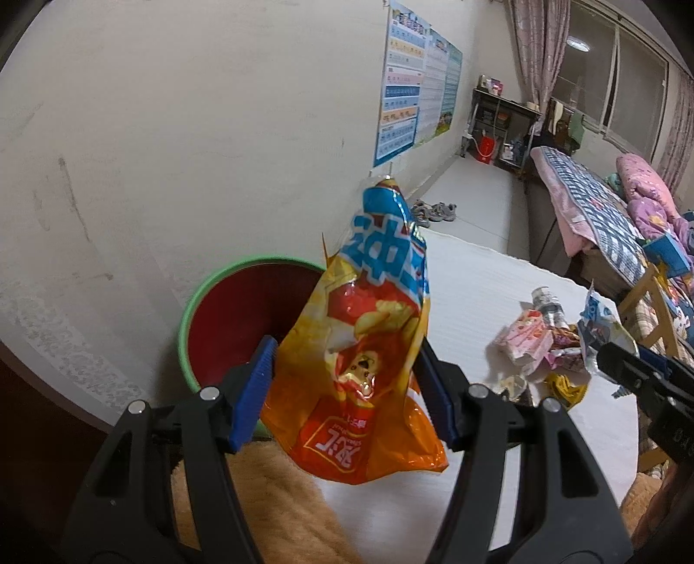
I need to know if the spot at pixel 487,163 is closer than 5000 millimeters to the camera.
(A) No
(B) Yes
=> (B)
I need to know if the spot at pixel 339,306 is closer than 210 millimeters to the camera.
(A) Yes
(B) No
=> (A)
I need to know if the spot at pixel 132,199 is closer than 450 millimeters to the camera.
(A) Yes
(B) No
=> (A)
I need to know if the spot at pixel 465,260 is closer than 200 millimeters to the camera.
(A) Yes
(B) No
=> (B)
